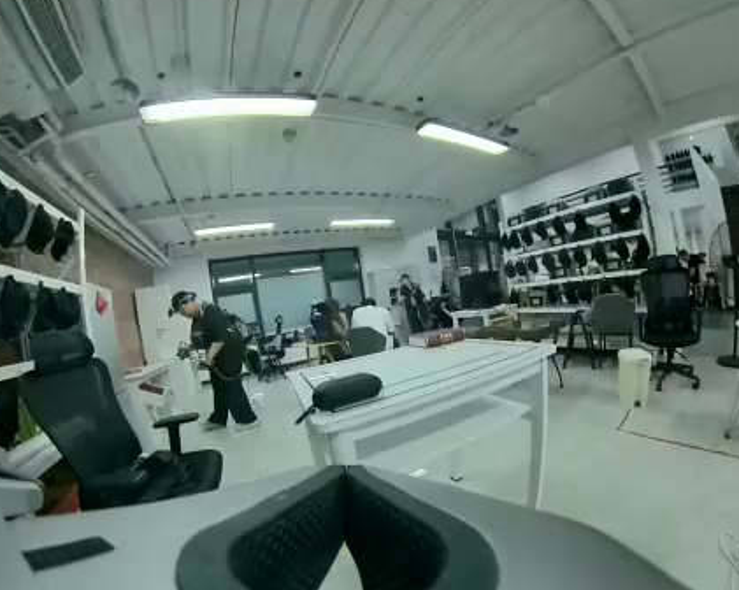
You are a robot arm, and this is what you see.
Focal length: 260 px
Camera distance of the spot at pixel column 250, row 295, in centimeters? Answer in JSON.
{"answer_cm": 424.8}
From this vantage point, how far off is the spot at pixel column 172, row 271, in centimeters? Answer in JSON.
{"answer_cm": 394.9}
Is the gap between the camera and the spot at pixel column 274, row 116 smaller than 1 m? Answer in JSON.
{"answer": false}
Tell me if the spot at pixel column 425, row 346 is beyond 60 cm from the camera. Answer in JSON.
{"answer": true}
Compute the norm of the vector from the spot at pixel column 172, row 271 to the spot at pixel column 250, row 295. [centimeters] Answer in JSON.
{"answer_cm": 147.3}
